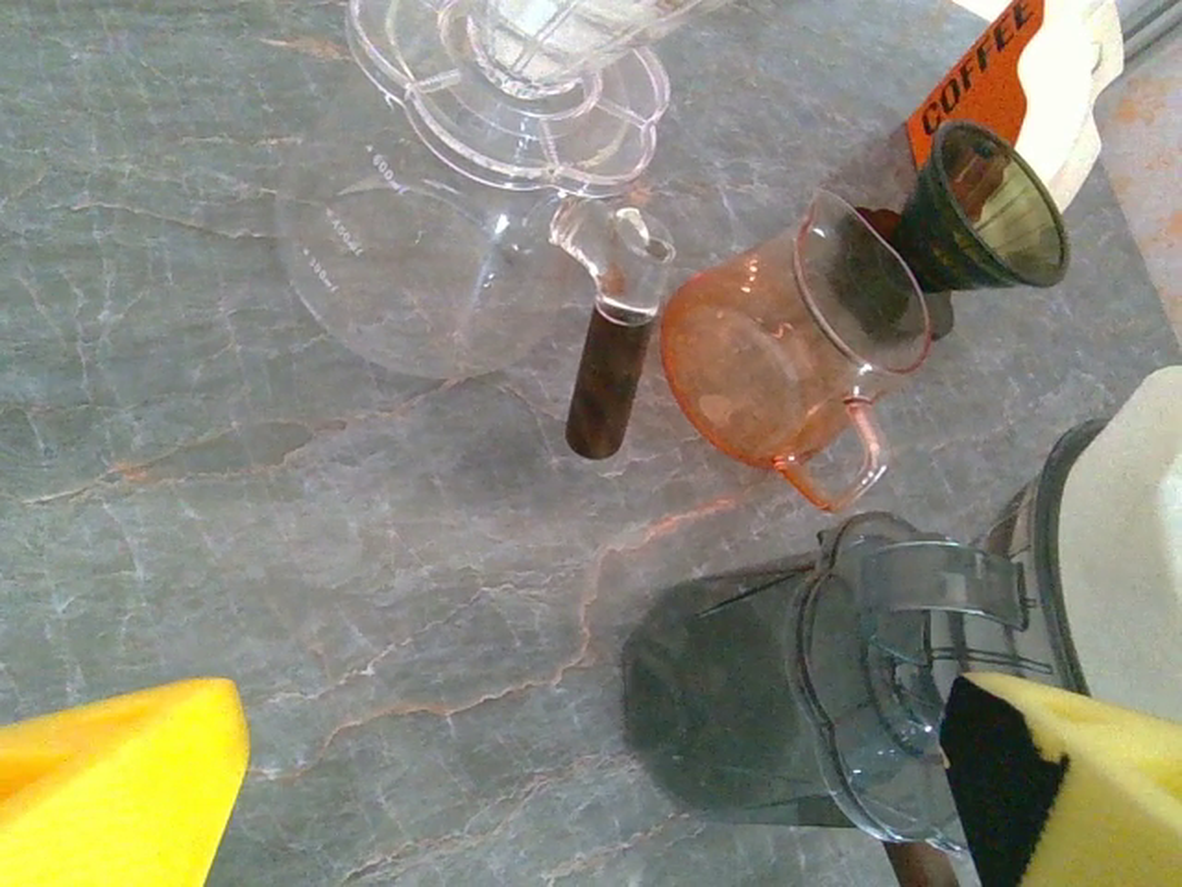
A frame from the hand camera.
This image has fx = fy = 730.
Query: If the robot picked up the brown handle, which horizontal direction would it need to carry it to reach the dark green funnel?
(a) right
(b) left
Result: (a)
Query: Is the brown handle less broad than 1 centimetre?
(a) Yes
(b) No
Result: (b)
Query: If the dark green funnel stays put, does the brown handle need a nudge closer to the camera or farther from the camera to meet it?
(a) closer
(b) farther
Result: (b)
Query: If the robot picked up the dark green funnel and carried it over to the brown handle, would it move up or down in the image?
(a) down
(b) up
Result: (a)
